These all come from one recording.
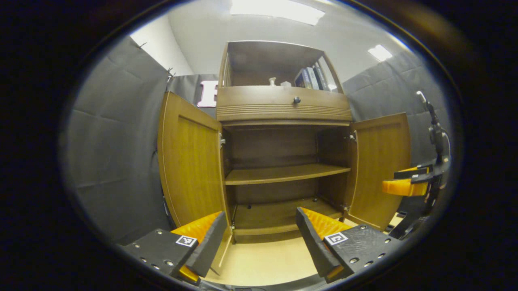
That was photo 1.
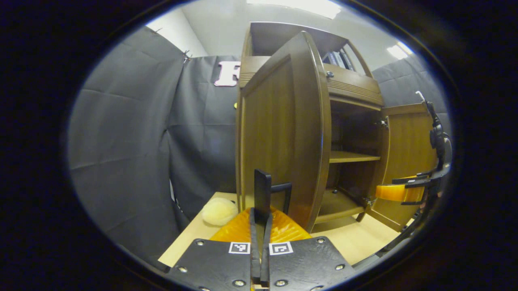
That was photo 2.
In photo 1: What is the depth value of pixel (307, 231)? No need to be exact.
It's roughly 3 inches from the lens.
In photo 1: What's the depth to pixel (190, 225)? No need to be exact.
Depth: 3 inches.
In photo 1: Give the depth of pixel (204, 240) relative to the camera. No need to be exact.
3 inches.
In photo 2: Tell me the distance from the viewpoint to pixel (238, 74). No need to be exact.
Somewhere near 16 inches.
